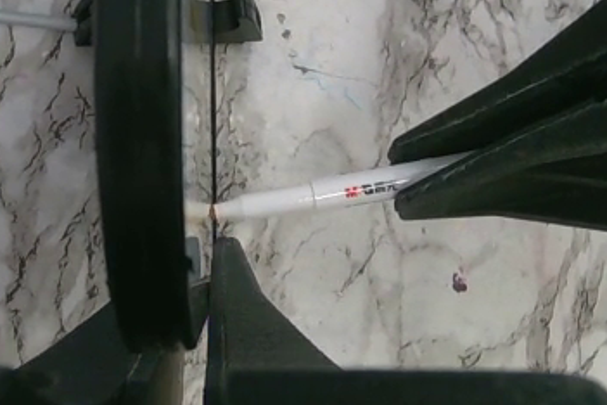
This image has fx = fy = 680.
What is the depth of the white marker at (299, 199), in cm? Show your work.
Real size: about 6.4 cm
Endpoints: (214, 215), (433, 174)
Size in pixels = sqrt((433 - 214)^2 + (215 - 174)^2) = 223 px
Depth = focal length * real size / size in pixels = 680 * 6.4 / 223 = 19.5 cm
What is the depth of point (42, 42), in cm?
25.1
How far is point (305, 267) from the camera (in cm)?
27.9
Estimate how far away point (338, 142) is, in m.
0.296
